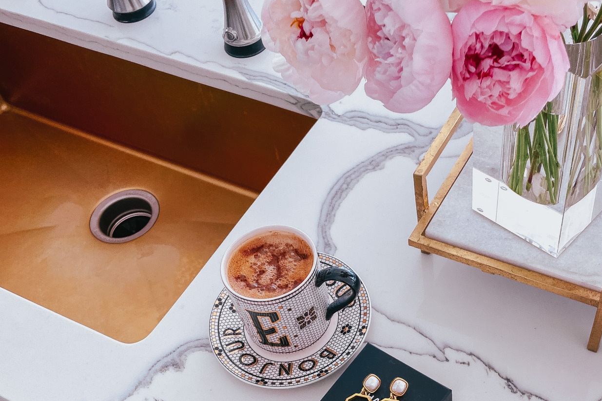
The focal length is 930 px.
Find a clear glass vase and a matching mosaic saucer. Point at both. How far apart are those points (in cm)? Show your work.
Clear glass vase: pixel (575, 137), depth ≈ 77.8 cm
Matching mosaic saucer: pixel (298, 360), depth ≈ 89.7 cm
Difference in the image plane ≈ 30.6 cm
Depth difference = 89.7 - 77.8 = 11.9 cm
Total distance = sqrt(difference in the image plane^2 + depth difference^2) = sqrt(30.6^2 + 11.9^2) = 32.8 cm
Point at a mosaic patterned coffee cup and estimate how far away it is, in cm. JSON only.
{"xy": [293, 305], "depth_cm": 84.9}
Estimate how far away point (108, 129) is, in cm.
141.2
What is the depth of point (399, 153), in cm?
103.5
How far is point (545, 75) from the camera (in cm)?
58.9
